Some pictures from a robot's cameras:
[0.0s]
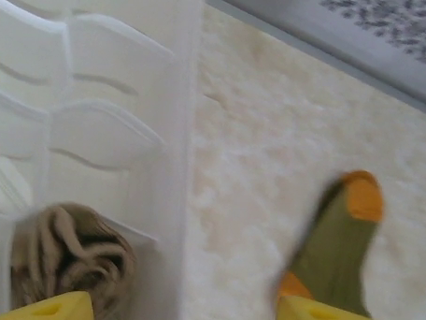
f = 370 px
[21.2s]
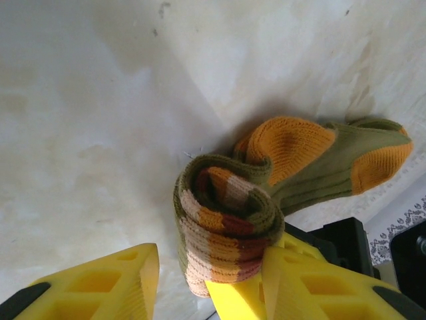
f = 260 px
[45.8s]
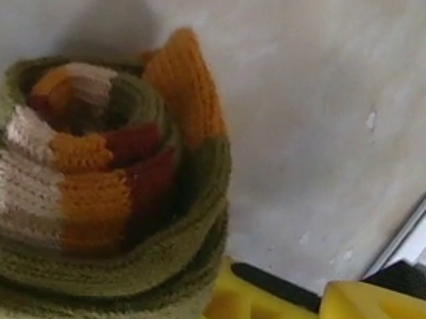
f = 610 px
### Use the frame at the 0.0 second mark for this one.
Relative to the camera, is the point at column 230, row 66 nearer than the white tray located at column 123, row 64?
nope

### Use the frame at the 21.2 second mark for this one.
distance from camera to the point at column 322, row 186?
The depth is 18.5 cm.

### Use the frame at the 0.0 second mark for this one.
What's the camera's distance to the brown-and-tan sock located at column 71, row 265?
Looks like 17.4 cm.

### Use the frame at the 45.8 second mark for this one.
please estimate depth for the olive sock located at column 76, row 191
It's about 9.8 cm away.

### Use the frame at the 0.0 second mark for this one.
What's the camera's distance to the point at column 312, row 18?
About 48.2 cm from the camera.

